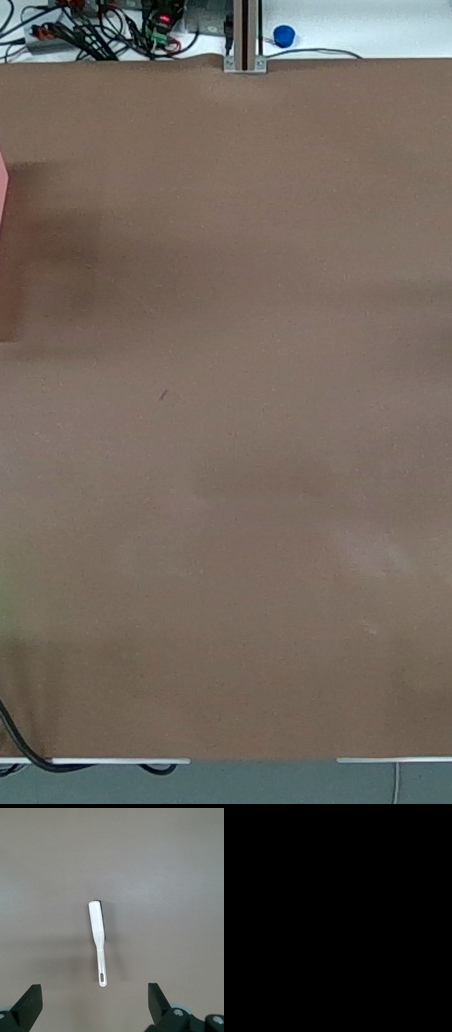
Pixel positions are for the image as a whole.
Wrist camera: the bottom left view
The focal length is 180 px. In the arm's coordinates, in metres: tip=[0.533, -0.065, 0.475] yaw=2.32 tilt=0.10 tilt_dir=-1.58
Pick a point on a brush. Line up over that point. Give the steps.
Brush: pixel (98, 930)
Where the gripper would land: (112, 931)
Offset right in the image ≈ -0.046 m
Offset up in the image ≈ 0.008 m
Image right, in the arm's axes = (cos(yaw), sin(yaw)) = (cos(2.32), sin(2.32)) = (-0.681, 0.732)
Image up, in the arm's axes = (-sin(yaw), cos(yaw)) = (-0.732, -0.681)
Move = offset right · image right + offset up · image up = -0.046 · (-0.681, 0.732) + 0.008 · (-0.732, -0.681) = (0.025, -0.039) m
Target = tip + move = (0.533, -0.065) + (0.025, -0.039) = (0.558, -0.104) m
Distance to move = √(0.025² + (-0.039)²) = 0.046 m
Lined up already (within 0.02 m)? 0.046 ≥ 0.02, so no
